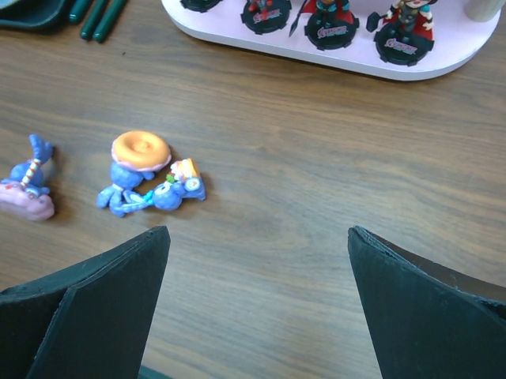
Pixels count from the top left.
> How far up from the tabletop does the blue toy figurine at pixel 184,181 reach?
1.5in.
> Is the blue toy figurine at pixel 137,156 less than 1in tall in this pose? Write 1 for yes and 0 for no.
0
